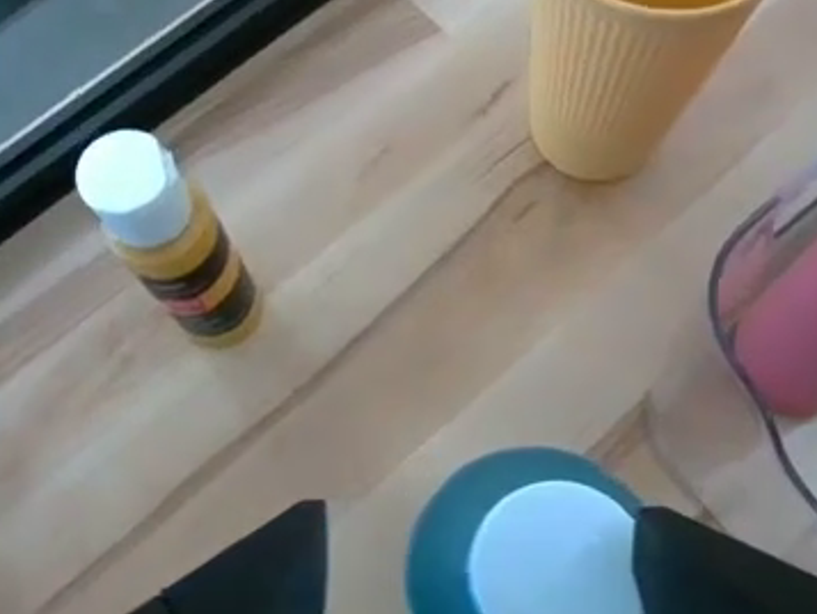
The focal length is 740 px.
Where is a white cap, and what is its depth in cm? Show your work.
Pixel: (131, 189)
Opposite edges: (98, 217), (173, 160)
Size in pixels = sqrt((173 - 98)**2 + (217 - 160)**2) = 94 px
Real size ~ 2.6 cm
Distance = focal length * real size / size in pixels = 740 * 2.6 / 94 = 20.5 cm
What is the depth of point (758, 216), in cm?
30.5
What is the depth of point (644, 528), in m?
0.105
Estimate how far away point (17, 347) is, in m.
0.299
